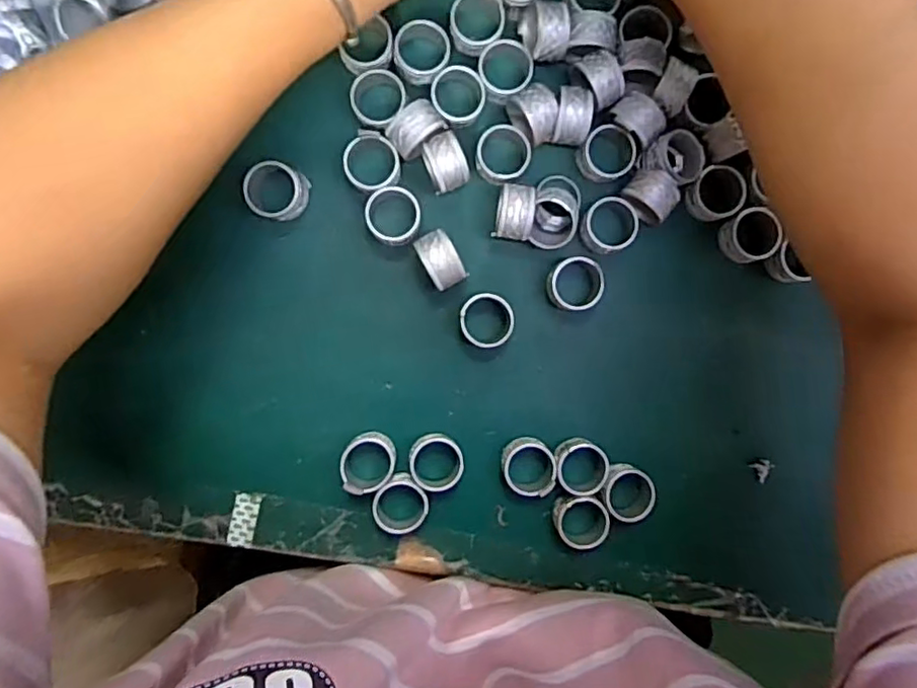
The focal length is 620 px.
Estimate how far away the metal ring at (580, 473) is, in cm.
32.6
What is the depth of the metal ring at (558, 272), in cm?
32.6
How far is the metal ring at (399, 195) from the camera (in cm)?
31.7
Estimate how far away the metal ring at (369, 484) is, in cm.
32.0
